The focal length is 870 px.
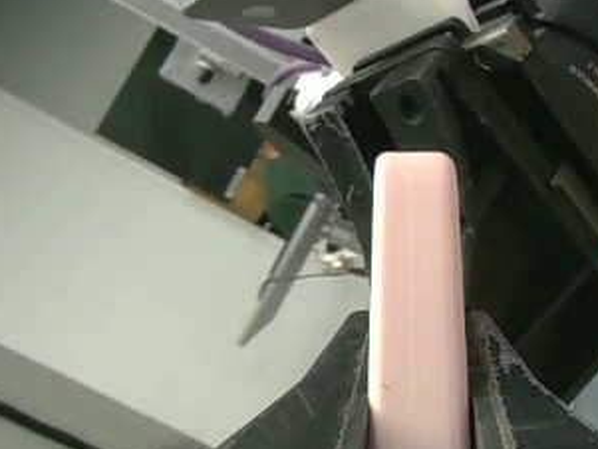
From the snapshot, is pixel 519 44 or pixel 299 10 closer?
pixel 519 44

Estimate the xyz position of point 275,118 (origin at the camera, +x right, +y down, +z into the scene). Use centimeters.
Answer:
(-1.3, -6.5, 53.2)

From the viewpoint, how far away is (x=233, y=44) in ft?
2.96

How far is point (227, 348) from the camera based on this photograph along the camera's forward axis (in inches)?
120.17

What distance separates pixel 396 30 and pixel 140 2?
72.1 centimetres

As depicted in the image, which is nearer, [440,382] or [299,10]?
[440,382]

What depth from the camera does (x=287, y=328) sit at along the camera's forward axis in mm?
3155

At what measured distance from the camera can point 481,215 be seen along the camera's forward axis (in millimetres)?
222

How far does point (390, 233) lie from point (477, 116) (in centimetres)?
11.1

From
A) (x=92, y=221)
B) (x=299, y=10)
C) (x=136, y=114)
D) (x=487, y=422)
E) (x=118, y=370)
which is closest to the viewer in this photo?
(x=487, y=422)

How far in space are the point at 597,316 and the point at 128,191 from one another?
3.26 meters

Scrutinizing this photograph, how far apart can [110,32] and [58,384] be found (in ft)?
5.86

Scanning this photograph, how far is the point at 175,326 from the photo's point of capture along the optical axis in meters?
3.08

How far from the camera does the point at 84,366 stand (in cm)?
292.7

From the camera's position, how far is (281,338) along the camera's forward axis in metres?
3.12

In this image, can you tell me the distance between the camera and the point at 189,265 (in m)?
3.25

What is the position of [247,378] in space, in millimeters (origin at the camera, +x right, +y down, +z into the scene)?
(-165, 522, 2996)

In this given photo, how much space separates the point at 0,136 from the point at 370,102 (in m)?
3.44

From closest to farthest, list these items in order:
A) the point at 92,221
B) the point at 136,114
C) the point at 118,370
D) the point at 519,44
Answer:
the point at 519,44 → the point at 136,114 → the point at 118,370 → the point at 92,221

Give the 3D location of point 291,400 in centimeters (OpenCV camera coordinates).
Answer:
(-0.1, 2.0, 10.2)

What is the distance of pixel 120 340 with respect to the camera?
300.3 centimetres

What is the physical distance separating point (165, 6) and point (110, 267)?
237.3cm
